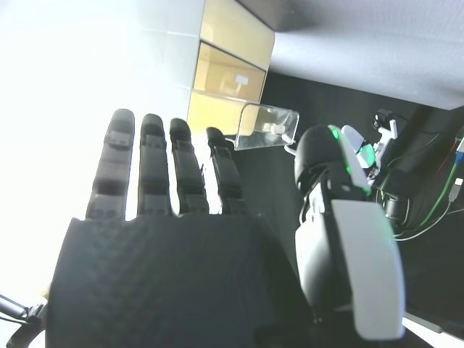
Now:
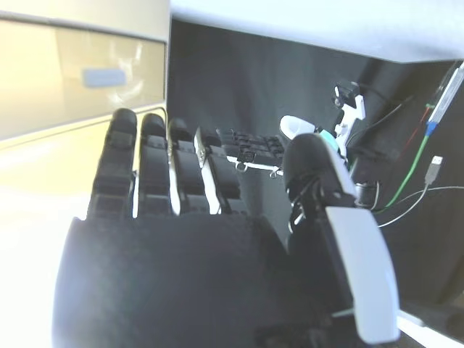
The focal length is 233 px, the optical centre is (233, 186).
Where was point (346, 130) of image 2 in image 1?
[382, 148]
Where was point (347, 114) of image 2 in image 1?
[384, 135]
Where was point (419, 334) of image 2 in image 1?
[435, 339]
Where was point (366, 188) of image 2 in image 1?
[398, 202]
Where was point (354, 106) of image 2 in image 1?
[389, 129]
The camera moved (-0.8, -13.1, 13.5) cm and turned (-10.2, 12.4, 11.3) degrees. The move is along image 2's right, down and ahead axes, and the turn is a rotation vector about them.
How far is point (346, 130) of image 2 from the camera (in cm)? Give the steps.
In image 1: (382, 148)
Lens distortion: small
Without the rotation = (382, 148) rotated by (10.2, -12.4, -11.3) degrees = (311, 87)
Disparity in y = 87 - 130 = -43 px
Pixels from centre = 87 - 186 = -99 px
Depth = (focal length * move down - pixels from centre * move ahead) / disparity = (233 * (-13.1) - (-99) * 13.5) / (-43) = (-3052.3 - (-1336.5)) / (-43) = -1715.8 / (-43) = 39.9 cm
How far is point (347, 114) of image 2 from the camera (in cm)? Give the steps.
In image 1: (384, 135)
Lens distortion: small
Without the rotation = (384, 135) rotated by (10.2, -12.4, -11.3) degrees = (312, 74)
Disparity in y = 74 - 114 = -40 px
Pixels from centre = 74 - 186 = -112 px
Depth = (focal length * move down - pixels from centre * move ahead) / disparity = (233 * (-13.1) - (-112) * 13.5) / (-40) = (-3052.3 - (-1512)) / (-40) = -1540.3 / (-40) = 38.5 cm
